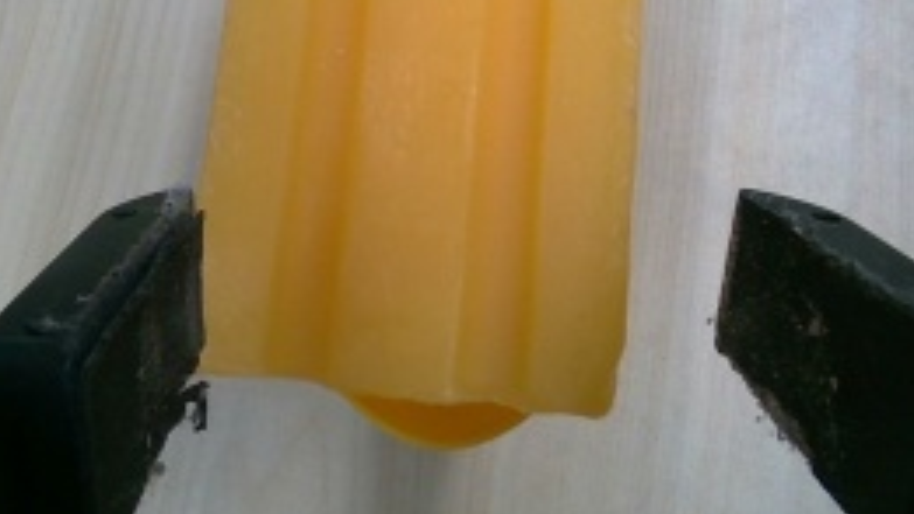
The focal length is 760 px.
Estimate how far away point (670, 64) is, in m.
0.208
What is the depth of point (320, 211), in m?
0.126
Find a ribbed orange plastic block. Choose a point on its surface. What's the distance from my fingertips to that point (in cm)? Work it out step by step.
Where the fingertips would meet: at (460, 239), depth ≈ 11.4 cm
Ribbed orange plastic block: at (432, 103), depth ≈ 12.5 cm
Forward = object depth - fingertip depth = 12.5 - 11.4 = 1.1 cm
Right of the fingertips ≈ -0.4 cm
Down from the fingertips ≈ -2.2 cm
Distance = √(forward² + right² + down²) = √(1.1² + (-0.4)² + (-2.2)²) = 2.5 cm
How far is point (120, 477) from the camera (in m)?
0.074
